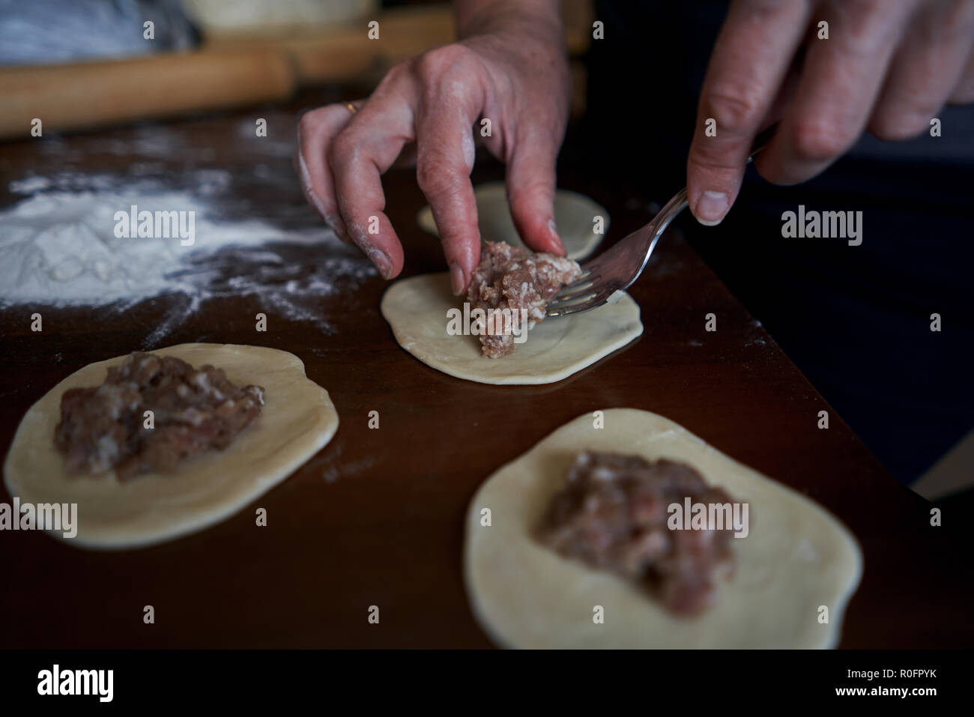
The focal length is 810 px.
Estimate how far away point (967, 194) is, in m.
0.258
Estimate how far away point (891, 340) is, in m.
0.283
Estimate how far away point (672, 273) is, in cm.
29.3
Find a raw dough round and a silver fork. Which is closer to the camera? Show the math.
Raw dough round: at (633, 619), depth ≈ 17.6 cm
Silver fork: at (626, 257), depth ≈ 25.3 cm
Depths: 17.6 < 25.3
Answer: raw dough round
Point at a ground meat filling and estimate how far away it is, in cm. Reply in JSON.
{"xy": [171, 405], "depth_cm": 21.2}
